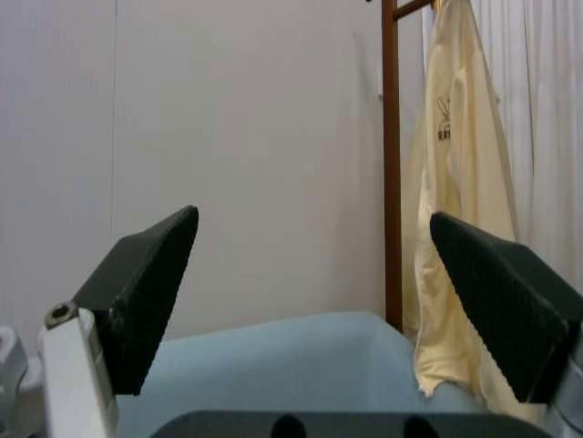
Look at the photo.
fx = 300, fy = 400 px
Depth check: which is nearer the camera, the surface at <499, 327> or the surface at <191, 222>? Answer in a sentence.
Between the surface at <191, 222> and the surface at <499, 327>, the nearer to the camera turns out to be the surface at <499, 327>.
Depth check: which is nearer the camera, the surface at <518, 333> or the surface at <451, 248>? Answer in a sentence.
Between the surface at <451, 248> and the surface at <518, 333>, the nearer to the camera turns out to be the surface at <518, 333>.
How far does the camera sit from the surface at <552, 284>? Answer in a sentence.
From the viewpoint of this photo, the surface at <552, 284> is 0.082 m away.
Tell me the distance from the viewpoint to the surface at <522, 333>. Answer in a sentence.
Measured from the camera, the surface at <522, 333> is 0.083 m away.
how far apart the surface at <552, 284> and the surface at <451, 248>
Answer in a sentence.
The distance from the surface at <552, 284> to the surface at <451, 248> is 0.035 m.
